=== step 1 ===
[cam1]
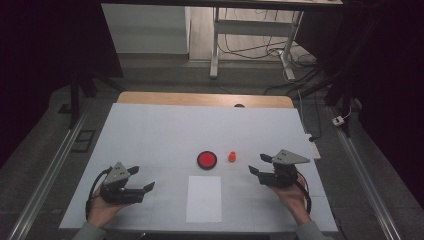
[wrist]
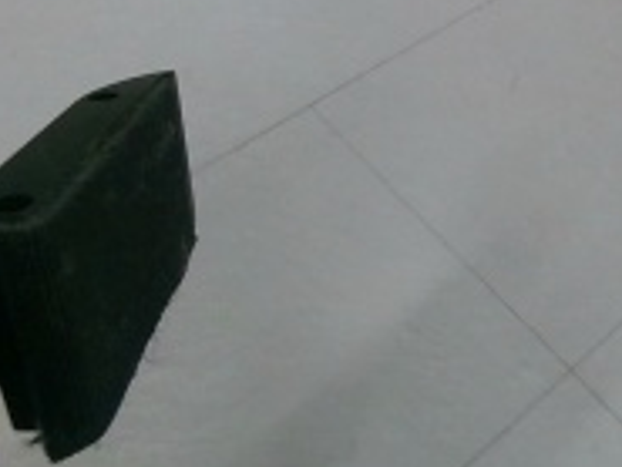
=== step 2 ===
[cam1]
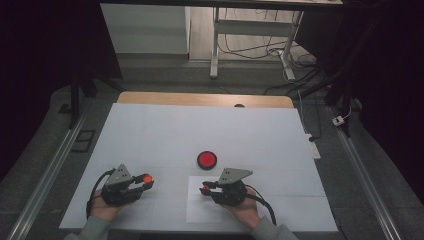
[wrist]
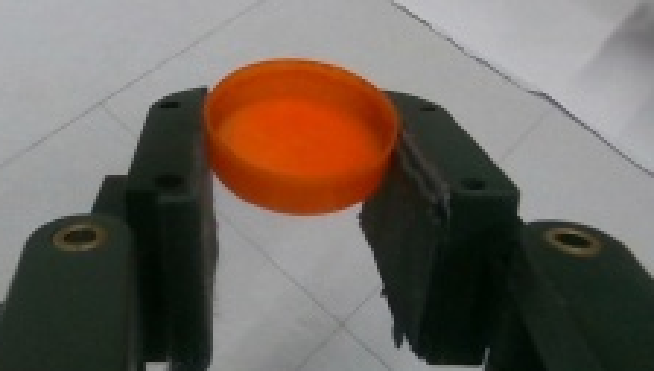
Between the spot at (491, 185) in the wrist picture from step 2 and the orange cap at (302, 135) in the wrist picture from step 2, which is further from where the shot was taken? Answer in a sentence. The orange cap at (302, 135) in the wrist picture from step 2 is further.
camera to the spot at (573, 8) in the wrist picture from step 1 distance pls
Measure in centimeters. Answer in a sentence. The camera is 20.5 cm from the spot at (573, 8) in the wrist picture from step 1.
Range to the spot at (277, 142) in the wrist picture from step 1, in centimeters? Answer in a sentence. The camera is 18.5 cm from the spot at (277, 142) in the wrist picture from step 1.
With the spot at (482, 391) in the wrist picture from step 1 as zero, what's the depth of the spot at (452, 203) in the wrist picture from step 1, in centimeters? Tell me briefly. About 2.4 cm.
